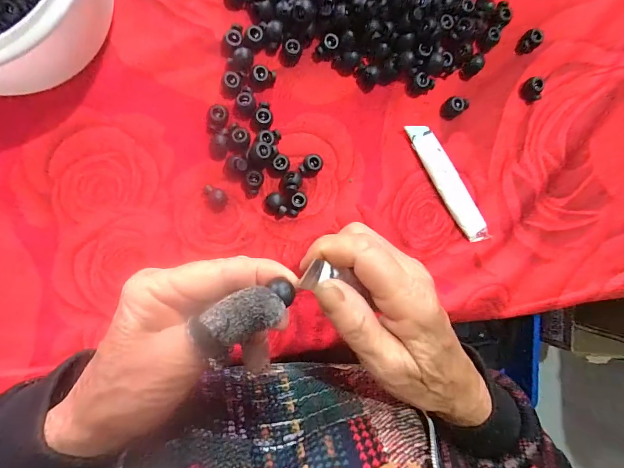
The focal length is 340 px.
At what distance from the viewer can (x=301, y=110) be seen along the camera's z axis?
27.8 cm

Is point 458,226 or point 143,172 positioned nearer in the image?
point 143,172

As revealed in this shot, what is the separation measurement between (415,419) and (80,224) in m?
0.269

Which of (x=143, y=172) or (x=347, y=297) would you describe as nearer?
(x=347, y=297)

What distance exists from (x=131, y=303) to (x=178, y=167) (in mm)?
129

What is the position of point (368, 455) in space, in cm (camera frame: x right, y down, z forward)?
(3.0, 11.9, 18.4)

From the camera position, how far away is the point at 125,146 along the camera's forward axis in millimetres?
256

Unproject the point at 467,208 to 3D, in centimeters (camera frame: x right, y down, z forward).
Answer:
(13.0, -2.1, 28.8)

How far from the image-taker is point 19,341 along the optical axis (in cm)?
24.5

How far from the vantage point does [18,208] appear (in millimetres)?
246

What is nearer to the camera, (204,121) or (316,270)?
(316,270)

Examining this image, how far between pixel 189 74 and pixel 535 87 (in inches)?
11.16

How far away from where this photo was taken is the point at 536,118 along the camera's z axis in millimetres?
302

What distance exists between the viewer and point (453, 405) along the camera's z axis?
0.630ft

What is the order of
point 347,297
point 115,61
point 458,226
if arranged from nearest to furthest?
1. point 347,297
2. point 115,61
3. point 458,226

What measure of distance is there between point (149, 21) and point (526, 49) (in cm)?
30.5

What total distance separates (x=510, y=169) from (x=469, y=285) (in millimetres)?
107

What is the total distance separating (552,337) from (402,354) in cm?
58.3

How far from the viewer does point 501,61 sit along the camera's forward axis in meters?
0.296

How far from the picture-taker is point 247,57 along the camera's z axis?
0.258 metres

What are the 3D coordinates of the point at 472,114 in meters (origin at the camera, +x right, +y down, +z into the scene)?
(0.137, -0.102, 0.293)

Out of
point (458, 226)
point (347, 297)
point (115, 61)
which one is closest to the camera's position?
point (347, 297)

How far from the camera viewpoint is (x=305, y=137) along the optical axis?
0.278 metres
